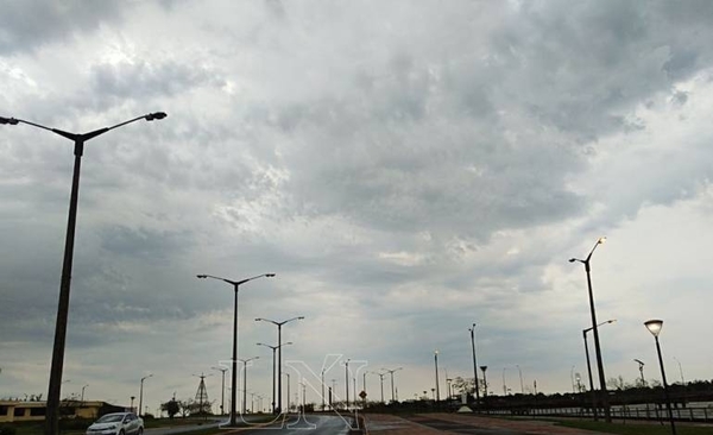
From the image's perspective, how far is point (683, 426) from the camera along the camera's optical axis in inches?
1462

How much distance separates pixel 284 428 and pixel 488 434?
2195 cm

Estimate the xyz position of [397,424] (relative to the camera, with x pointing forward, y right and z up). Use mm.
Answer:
(52094, 3401, -17203)

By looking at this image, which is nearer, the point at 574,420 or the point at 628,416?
the point at 574,420

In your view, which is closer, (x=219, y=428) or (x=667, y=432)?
(x=667, y=432)

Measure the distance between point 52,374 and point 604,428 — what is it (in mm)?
30064

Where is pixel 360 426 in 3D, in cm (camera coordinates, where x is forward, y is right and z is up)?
(5484, 36, -1822)

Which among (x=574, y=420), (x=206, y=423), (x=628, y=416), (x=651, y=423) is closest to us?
(x=651, y=423)

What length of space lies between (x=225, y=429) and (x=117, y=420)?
1249 centimetres

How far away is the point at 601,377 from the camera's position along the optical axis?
40000mm

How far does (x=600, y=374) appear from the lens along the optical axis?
40.0m

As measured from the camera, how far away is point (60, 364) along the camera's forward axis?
16234mm

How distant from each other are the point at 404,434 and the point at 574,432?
9447mm

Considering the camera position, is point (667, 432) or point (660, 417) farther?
point (660, 417)

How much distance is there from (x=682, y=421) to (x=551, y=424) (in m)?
11.5

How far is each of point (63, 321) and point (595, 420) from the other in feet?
136

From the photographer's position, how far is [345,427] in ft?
175

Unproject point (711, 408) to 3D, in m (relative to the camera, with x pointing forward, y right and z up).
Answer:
(51.66, 29.18, -15.69)

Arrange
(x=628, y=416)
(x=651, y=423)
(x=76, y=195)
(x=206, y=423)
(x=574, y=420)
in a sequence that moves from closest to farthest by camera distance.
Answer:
(x=76, y=195), (x=651, y=423), (x=574, y=420), (x=628, y=416), (x=206, y=423)

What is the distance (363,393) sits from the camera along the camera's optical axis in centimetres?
5400

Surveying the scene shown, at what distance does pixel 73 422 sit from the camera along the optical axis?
73000mm

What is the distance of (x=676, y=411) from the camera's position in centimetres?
5994

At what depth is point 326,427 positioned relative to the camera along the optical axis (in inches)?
2115
